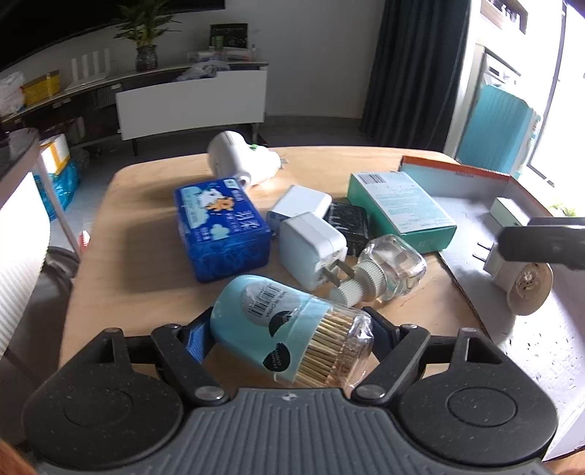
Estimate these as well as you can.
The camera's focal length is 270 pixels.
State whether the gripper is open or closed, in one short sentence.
The gripper's fingers are open.

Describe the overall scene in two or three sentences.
A light wooden table holds a cluster of small items, including a dark blue box, a green and white box, some white containers and a clear jar with a white lid. A container with a light blue label lies on its side in front, between the black gripper fingers at the bottom of the view. A white tray with a wooden rim sits on the right, and a counter with a potted plant is in the background.

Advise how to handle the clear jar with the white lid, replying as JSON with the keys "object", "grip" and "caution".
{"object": "clear jar with white lid", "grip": "gently around the sides", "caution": "it may be breakable, so avoid squeezing hard or knocking nearby items"}

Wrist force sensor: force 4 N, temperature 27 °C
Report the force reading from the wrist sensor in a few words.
4 N

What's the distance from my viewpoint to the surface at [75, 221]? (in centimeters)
73.2 centimetres

